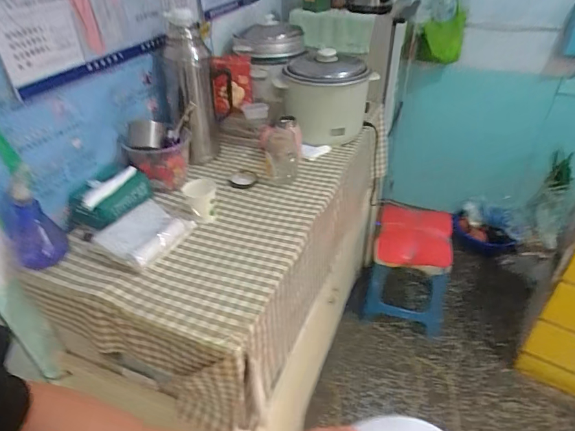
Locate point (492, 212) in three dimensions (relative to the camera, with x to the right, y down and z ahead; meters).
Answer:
(1.037, -0.015, 1.973)

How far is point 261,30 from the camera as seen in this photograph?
1.273 m

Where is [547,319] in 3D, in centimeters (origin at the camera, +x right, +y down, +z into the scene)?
(91.2, 36.4, 136.7)

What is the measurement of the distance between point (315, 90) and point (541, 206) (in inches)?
60.27

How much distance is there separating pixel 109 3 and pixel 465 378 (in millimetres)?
1686

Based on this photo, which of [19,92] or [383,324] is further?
[383,324]

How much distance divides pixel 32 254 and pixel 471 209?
1.937m

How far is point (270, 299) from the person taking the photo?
709 mm

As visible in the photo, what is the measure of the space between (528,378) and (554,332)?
0.788 feet

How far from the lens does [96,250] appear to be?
0.804 metres

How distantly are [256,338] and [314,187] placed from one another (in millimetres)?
442

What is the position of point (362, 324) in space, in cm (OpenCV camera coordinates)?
(32.8, 47.9, 171.3)

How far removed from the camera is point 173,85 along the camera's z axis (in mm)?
1079

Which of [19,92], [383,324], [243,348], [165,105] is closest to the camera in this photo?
[243,348]

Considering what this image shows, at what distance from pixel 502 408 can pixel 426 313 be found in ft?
1.417

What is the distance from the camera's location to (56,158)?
0.845 m

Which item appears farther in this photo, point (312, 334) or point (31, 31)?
point (312, 334)

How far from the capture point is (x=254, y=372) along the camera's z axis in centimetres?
66.8

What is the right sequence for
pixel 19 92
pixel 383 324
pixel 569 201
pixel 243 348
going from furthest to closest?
pixel 569 201 → pixel 383 324 → pixel 19 92 → pixel 243 348

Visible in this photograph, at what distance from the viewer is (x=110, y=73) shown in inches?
36.56

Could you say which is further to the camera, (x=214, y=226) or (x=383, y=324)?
(x=383, y=324)

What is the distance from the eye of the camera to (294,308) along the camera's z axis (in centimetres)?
87.5

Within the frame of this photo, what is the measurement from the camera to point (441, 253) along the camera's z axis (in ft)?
4.893
